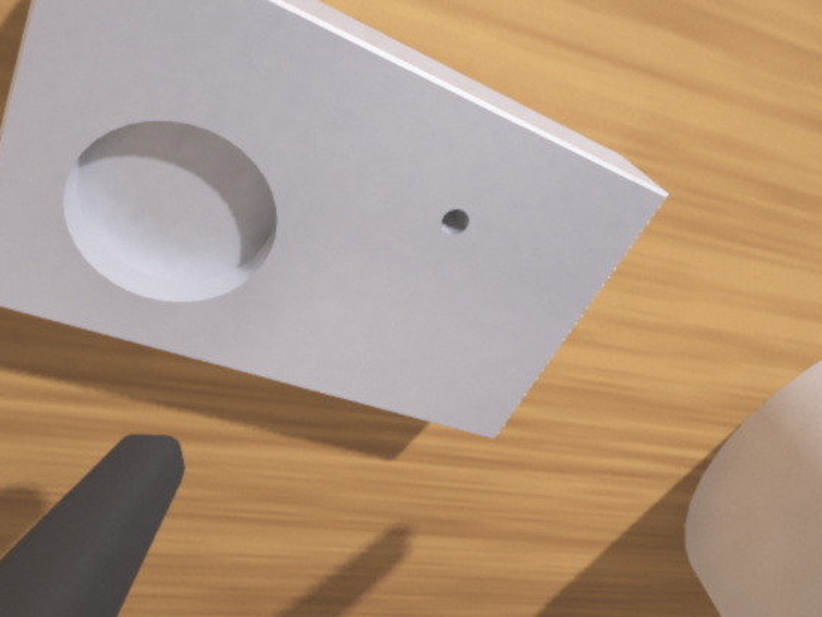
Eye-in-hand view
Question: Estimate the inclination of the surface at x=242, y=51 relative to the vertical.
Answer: 90 deg

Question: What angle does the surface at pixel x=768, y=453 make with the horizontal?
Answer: 90 deg

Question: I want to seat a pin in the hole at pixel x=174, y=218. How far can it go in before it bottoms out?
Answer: 0.6 cm

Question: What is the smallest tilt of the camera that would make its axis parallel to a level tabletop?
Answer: 55 deg

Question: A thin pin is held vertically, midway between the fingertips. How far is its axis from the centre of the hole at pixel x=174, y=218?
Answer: 5.0 cm

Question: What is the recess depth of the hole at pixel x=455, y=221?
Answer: 0.6 cm

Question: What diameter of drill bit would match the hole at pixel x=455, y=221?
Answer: 0.4 cm

